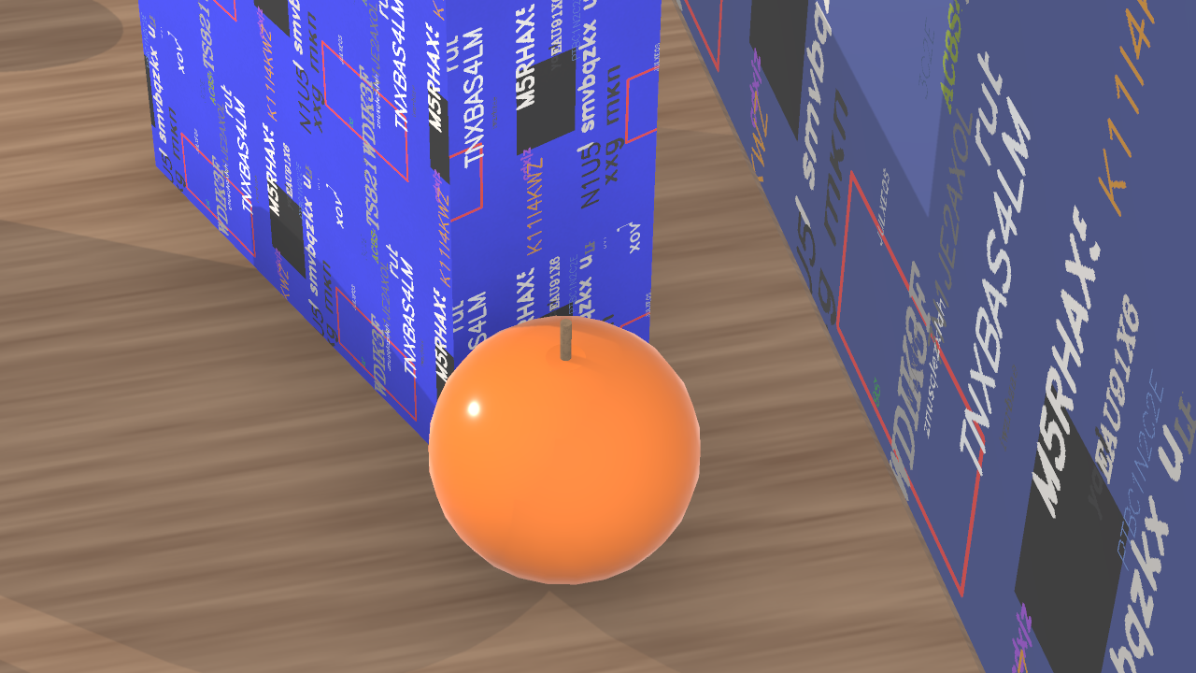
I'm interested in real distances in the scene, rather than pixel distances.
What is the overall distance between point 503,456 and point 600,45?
3.63 inches

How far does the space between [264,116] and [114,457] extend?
0.292ft

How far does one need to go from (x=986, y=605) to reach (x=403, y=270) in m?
0.218

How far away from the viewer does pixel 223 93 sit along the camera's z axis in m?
0.733

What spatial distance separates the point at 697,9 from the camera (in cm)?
103.2

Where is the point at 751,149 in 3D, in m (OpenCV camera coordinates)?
(0.051, -0.062, 0.989)

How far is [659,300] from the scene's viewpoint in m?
0.755

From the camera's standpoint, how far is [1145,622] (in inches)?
27.57

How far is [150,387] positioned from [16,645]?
0.087 meters

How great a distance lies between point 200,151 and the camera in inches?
29.93

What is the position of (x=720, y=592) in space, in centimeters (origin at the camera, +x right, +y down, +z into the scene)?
(2.8, 5.8, 68.1)

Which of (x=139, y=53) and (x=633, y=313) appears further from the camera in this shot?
(x=139, y=53)

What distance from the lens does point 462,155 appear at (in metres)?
0.645

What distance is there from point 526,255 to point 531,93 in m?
0.046

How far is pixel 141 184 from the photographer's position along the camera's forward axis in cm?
78.6

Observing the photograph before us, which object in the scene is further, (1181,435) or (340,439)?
(340,439)

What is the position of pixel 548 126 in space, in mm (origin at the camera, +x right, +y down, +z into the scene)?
(-11, -46, 657)

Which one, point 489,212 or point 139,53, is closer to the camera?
point 489,212

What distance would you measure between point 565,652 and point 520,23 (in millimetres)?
141

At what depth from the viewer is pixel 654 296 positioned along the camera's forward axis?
75.6 centimetres

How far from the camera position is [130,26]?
0.838 metres

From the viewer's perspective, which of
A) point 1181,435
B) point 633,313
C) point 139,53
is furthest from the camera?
point 139,53

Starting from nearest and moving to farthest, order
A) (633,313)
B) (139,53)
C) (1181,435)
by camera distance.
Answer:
(1181,435) → (633,313) → (139,53)
